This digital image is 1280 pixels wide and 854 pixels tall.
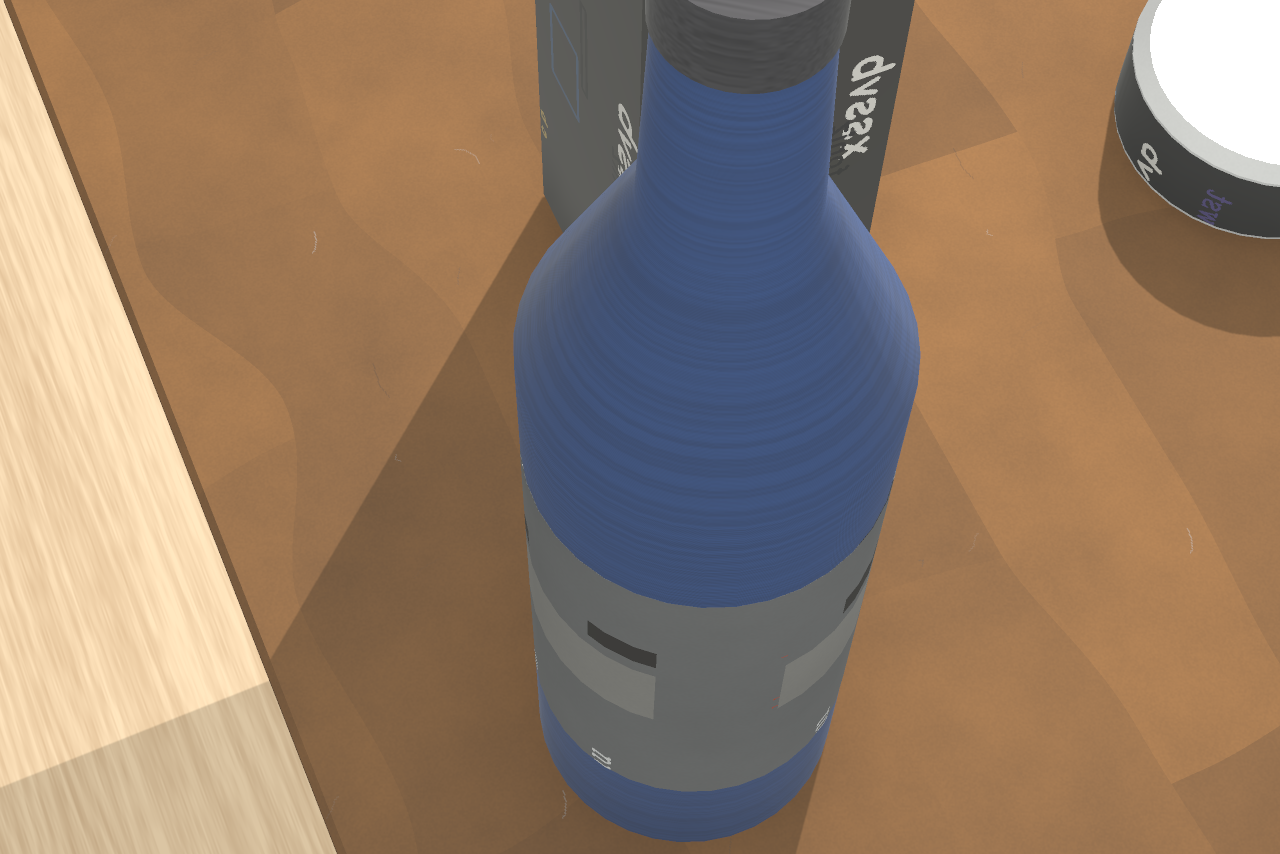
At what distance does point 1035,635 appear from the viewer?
1.926 feet

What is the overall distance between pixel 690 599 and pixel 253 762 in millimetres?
863

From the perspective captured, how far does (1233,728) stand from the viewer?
57.6 cm

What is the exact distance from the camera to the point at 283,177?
0.652 metres

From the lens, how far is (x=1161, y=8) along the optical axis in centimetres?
64.2

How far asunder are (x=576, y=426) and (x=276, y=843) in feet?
2.882

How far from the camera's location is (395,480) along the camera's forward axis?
1.988ft

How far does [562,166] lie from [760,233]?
0.266 m

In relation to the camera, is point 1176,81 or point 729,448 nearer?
point 729,448

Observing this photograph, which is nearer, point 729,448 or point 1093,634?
point 729,448

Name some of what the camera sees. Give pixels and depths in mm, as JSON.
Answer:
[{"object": "bottle", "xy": [709, 431], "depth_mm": 381}]

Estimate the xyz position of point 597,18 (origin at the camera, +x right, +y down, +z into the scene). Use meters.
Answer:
(-0.010, -0.095, 0.516)

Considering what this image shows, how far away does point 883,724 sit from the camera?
575 mm

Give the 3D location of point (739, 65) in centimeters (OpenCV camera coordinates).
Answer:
(1.4, -5.1, 31.3)

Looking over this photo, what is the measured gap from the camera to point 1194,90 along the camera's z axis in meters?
0.628

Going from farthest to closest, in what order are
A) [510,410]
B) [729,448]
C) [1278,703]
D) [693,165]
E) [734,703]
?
[510,410], [1278,703], [734,703], [729,448], [693,165]

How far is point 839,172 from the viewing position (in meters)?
0.571

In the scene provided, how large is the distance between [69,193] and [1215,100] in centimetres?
95.4
